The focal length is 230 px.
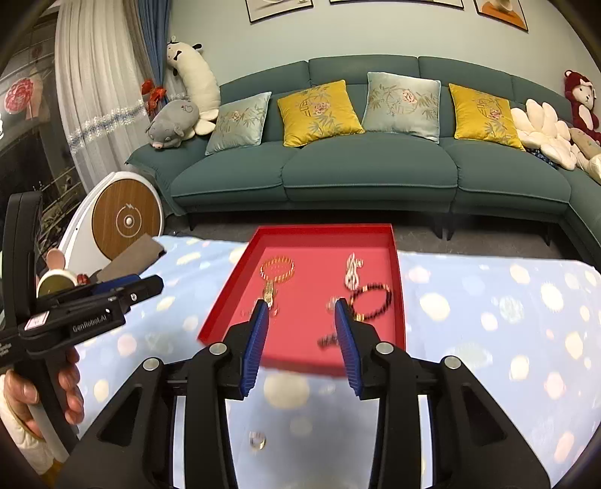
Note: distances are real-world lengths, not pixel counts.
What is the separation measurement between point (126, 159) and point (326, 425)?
5.773 feet

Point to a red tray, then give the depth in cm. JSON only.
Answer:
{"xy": [221, 311], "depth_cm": 30.3}

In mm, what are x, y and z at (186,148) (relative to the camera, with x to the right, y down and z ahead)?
(-720, -598, 1238)

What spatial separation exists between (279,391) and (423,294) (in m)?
0.236

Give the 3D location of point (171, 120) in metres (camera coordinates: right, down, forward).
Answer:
(-0.755, -0.720, 1.056)

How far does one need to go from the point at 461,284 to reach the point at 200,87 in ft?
6.430

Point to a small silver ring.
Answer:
[257,439]

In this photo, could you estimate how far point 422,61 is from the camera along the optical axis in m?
0.932

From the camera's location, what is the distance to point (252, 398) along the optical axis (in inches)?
8.87

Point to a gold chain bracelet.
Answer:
[278, 268]

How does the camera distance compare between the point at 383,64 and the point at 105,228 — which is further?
the point at 383,64

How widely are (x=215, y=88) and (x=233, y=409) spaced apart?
6.426ft

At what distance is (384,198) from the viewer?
826 millimetres

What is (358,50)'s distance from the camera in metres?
1.067

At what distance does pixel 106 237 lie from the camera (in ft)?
2.746

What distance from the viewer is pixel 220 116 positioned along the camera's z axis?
51.70 inches

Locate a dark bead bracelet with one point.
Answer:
(371,299)

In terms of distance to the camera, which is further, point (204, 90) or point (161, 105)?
point (204, 90)

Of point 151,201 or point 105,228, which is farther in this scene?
point 151,201

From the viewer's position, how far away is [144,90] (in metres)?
1.129

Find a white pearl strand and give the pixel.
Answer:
[352, 271]

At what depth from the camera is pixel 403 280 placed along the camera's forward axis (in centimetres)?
32.6
